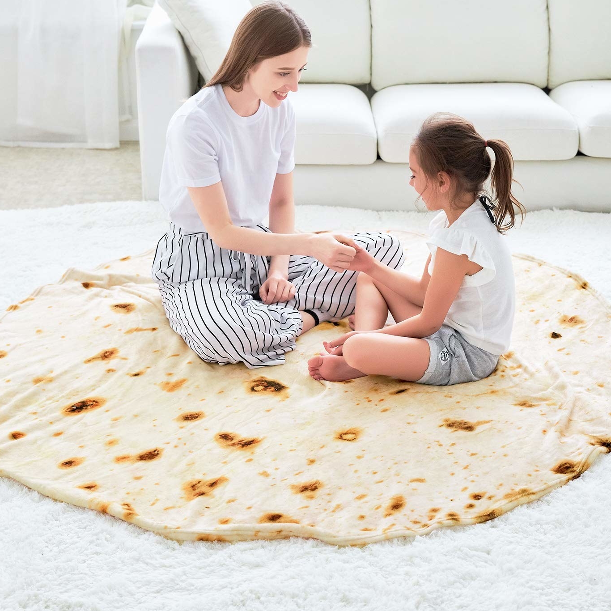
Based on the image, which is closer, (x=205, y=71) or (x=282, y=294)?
(x=282, y=294)

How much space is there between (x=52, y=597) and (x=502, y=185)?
3.58 feet

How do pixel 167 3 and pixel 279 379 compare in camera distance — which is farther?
pixel 167 3

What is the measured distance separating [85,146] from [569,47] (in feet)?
7.34

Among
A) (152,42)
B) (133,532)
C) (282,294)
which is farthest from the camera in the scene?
(152,42)

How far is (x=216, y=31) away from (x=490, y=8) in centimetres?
111

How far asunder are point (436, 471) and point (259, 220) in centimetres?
80

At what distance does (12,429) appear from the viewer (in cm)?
151

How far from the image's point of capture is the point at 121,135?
12.2 feet

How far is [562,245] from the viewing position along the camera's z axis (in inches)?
94.4

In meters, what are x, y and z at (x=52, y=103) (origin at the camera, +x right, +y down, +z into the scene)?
(-1.21, -0.97, 3.54)

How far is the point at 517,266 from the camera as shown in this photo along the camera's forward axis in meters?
2.20

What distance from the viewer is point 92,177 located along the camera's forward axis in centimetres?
325

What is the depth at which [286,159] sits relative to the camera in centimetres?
190

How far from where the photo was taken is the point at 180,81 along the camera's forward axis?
2544 mm

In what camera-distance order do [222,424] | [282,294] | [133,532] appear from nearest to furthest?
[133,532] → [222,424] → [282,294]

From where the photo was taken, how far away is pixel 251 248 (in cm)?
170

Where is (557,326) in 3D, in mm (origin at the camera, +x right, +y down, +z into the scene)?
(643, 53, 1886)

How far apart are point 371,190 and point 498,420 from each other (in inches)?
53.4

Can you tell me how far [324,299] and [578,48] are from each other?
177cm

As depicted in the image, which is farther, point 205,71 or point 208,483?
point 205,71

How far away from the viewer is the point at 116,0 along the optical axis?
345cm

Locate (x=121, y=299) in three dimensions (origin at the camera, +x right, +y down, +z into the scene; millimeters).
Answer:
(-500, -16, 1998)
